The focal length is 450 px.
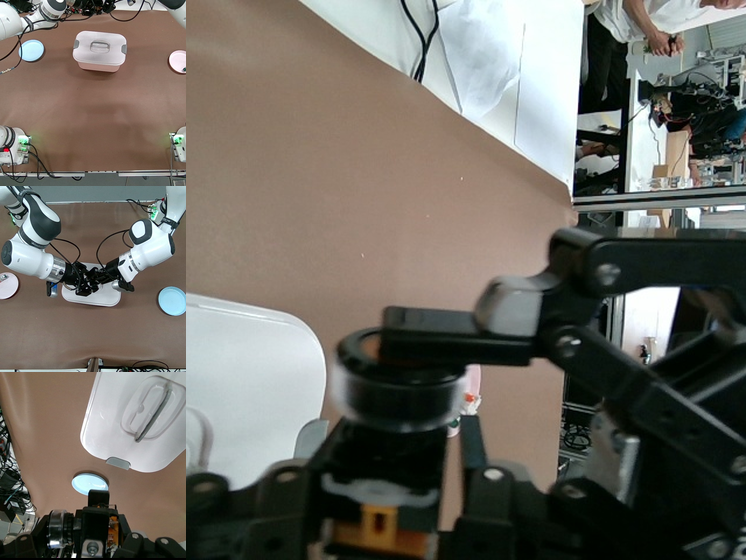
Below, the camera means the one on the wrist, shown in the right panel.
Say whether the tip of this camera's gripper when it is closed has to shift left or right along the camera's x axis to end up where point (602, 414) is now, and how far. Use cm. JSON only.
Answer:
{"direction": "right", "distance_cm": 6.3}

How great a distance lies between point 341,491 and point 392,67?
0.67 metres

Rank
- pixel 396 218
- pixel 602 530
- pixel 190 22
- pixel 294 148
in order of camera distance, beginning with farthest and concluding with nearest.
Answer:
pixel 396 218 → pixel 294 148 → pixel 190 22 → pixel 602 530

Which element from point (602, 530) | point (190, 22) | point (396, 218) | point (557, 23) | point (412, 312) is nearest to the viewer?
point (602, 530)

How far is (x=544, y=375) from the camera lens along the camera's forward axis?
1202 millimetres

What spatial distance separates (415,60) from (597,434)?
2.306ft

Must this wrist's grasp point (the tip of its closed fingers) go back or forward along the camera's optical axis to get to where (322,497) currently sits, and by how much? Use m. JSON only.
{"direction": "back", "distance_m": 0.050}

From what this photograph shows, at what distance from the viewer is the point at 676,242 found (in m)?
0.14

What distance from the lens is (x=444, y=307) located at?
0.81 m

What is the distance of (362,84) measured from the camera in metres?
0.62

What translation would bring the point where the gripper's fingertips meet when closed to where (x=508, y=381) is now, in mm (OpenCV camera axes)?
(115, 166, 860)

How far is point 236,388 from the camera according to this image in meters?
0.32

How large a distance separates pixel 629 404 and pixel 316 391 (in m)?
0.32

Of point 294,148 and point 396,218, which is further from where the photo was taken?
point 396,218

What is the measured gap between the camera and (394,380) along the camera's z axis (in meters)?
0.12

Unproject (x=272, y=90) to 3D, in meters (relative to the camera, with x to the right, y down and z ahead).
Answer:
(-0.220, -0.216, 0.501)

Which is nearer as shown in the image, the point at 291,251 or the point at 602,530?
the point at 602,530

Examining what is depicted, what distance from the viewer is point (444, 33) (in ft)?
2.53

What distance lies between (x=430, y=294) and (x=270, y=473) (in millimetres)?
653

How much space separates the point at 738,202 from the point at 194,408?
1159mm

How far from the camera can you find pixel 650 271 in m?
0.14

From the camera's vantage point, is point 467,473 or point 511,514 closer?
point 511,514

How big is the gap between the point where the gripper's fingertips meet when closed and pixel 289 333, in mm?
234

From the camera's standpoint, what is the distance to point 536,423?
1.17 m

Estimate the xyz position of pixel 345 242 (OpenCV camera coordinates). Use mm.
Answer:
(-164, -50, 602)

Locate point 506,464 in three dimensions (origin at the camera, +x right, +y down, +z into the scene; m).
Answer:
(0.011, 0.050, 0.123)

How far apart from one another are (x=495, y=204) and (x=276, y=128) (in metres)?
0.52
